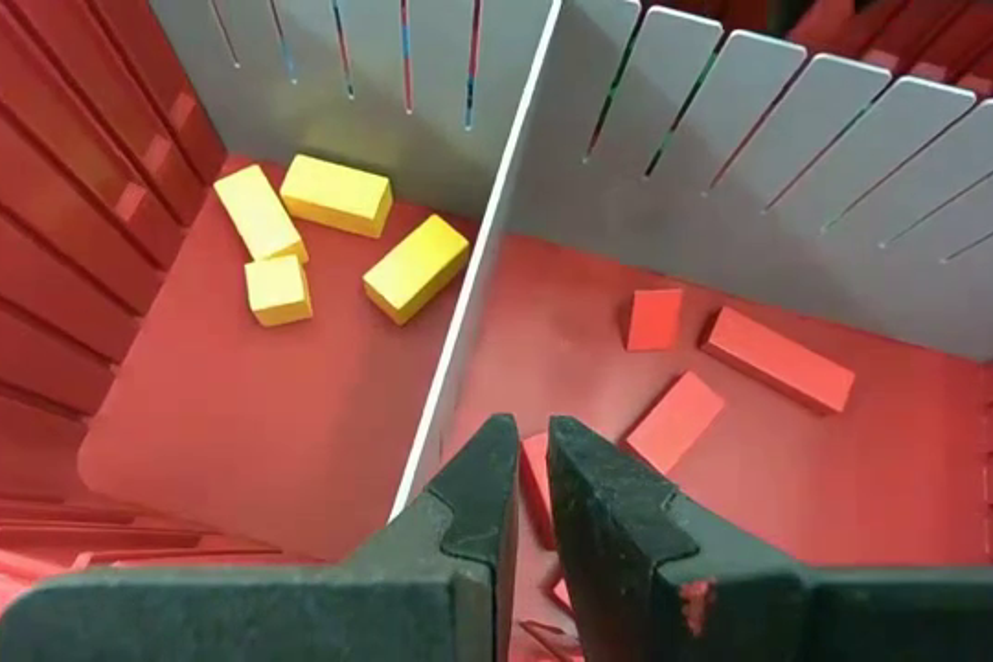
Width-wise, the misplaced red block at pixel x=653, y=319 comes in at 0.031 meters.
From the lens, the grey divider at pixel x=274, y=94 is about 0.333 meters away.
Seen from the camera, the misplaced red block at pixel x=653, y=319 lies at a depth of 0.368 meters.
